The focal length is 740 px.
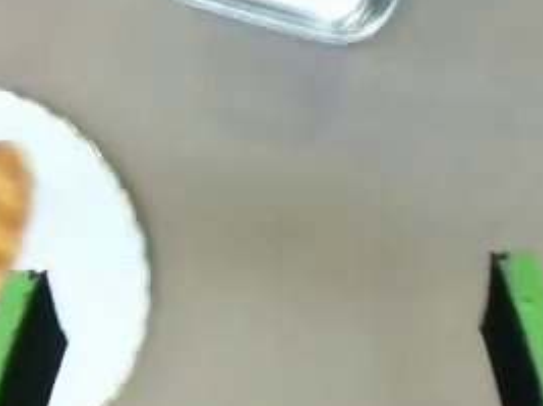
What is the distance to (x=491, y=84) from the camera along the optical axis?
0.398 m

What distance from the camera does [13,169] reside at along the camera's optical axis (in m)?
0.380

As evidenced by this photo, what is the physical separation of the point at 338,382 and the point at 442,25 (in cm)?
21.4

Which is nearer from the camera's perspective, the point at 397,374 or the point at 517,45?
the point at 517,45

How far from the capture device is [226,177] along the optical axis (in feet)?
1.332

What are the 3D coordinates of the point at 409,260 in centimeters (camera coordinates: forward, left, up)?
(41.2, -7.8, -3.4)

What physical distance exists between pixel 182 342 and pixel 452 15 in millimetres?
242

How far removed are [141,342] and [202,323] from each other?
0.038 m

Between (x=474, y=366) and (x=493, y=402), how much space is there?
0.095 feet

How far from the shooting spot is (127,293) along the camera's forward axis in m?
0.401

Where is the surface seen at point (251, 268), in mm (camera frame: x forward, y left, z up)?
(413, 11, -37)

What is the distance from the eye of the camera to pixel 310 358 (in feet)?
1.383

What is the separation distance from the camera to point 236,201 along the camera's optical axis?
0.408 metres

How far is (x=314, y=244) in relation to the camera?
411 millimetres

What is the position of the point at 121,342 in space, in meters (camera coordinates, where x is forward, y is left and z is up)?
(0.406, 0.084, -0.080)

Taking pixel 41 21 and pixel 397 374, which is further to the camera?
pixel 397 374

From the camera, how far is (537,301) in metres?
0.119

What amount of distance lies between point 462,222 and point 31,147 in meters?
0.246

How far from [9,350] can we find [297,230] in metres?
0.298

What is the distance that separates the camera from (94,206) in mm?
395
